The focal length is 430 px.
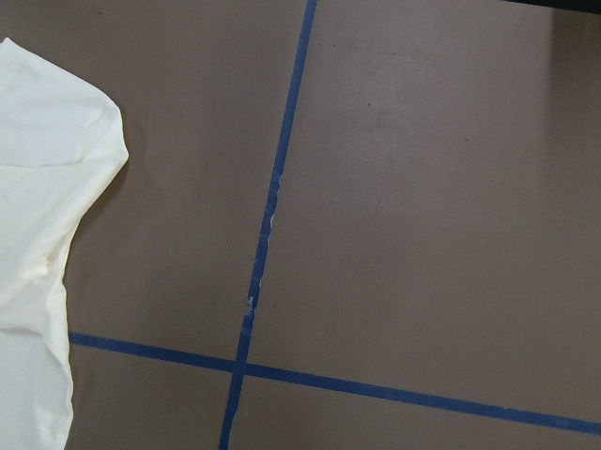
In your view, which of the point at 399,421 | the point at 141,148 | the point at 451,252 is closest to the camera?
the point at 399,421

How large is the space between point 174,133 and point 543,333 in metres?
0.387

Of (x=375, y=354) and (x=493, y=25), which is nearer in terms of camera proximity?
(x=375, y=354)

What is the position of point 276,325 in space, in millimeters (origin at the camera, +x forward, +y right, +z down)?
(386, -22, 91)

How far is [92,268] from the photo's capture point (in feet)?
1.313

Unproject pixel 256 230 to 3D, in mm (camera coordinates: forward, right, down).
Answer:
(404, -42, 6)

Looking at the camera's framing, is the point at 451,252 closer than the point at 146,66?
Yes

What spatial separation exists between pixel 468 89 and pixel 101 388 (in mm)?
439

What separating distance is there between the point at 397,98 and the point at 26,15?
1.296 ft

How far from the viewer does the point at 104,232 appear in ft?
1.336

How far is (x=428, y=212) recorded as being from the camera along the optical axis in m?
0.404

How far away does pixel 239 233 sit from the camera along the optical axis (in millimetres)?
403

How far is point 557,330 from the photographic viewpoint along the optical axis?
38.2cm

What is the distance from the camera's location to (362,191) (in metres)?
0.409

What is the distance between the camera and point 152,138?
16.70 inches

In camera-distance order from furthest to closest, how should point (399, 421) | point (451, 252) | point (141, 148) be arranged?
point (141, 148)
point (451, 252)
point (399, 421)

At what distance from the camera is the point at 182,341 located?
385 mm

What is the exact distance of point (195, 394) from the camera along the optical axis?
14.79 inches

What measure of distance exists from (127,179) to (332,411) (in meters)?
0.285

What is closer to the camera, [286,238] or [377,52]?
[286,238]

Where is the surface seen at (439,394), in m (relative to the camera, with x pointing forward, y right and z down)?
(0.373, 0.118, 0.147)

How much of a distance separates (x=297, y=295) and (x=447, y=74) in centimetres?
26.3

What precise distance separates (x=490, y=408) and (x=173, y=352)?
0.914 feet
